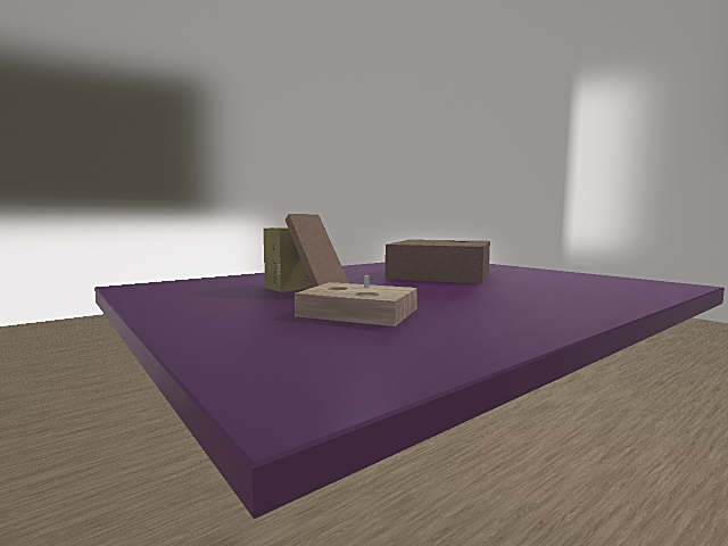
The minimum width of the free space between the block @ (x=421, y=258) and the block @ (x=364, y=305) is 0.245m.
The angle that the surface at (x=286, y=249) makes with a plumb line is 0°.
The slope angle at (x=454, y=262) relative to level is 90°.
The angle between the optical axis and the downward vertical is 82°.
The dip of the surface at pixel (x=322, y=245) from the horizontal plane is 52°.
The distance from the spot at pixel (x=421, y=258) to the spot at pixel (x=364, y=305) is 0.342m.
